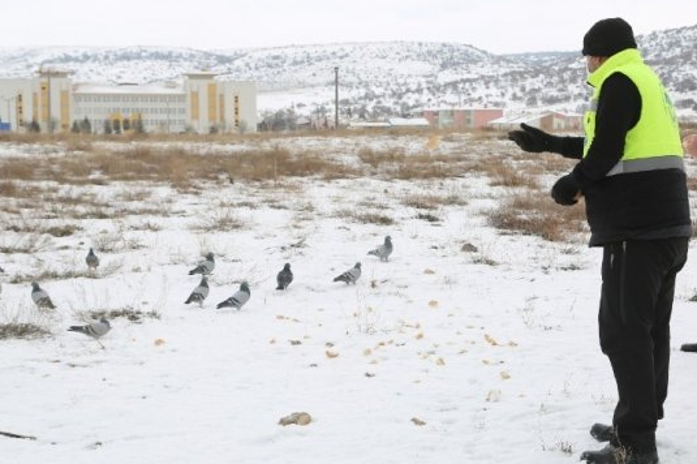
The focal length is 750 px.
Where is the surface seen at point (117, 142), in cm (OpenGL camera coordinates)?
(-1033, 400, -3371)

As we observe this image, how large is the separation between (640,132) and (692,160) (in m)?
22.7

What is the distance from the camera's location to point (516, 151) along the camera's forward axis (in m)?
27.9

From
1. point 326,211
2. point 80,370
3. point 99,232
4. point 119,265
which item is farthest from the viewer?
point 326,211

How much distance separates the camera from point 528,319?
6.62 meters

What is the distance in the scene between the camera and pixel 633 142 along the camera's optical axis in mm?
3552

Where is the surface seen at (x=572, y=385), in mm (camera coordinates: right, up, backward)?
(1504, -1027, -4984)

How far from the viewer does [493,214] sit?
1253cm

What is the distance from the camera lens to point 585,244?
10.3 m

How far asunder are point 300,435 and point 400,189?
1312 centimetres

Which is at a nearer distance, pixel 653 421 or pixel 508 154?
pixel 653 421

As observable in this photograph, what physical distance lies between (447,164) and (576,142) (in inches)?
722

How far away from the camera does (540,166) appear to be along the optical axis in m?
22.3

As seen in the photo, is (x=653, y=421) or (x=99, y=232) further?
(x=99, y=232)

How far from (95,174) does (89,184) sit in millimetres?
2876

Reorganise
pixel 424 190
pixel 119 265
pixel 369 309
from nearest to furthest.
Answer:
pixel 369 309 → pixel 119 265 → pixel 424 190

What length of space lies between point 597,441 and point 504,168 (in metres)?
16.9

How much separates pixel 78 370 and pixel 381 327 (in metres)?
2.52

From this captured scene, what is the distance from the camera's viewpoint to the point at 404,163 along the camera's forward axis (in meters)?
22.9

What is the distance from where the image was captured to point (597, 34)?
3612 millimetres

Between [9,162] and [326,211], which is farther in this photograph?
[9,162]

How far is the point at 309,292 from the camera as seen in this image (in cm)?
815

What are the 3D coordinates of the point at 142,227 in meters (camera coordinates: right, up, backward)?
(-3.27, 0.07, -11.97)
